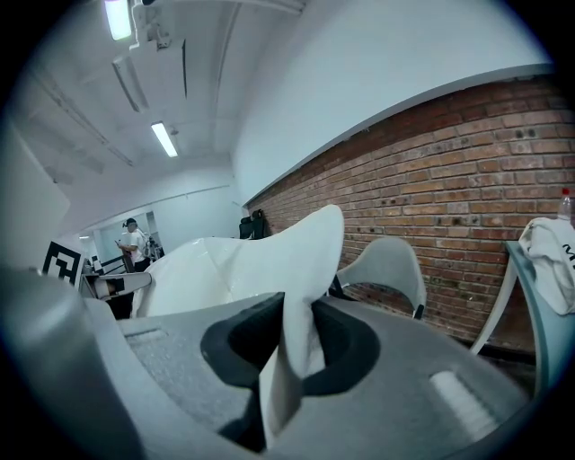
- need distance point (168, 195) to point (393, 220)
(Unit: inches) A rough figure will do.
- Around 182 in
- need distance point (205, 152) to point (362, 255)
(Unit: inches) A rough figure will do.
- Around 171 in
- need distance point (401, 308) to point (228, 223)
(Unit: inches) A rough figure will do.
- Around 160 in
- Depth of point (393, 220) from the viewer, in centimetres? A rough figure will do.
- Around 71 cm
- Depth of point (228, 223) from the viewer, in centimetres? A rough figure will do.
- Around 378 cm
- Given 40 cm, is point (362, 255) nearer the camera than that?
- No
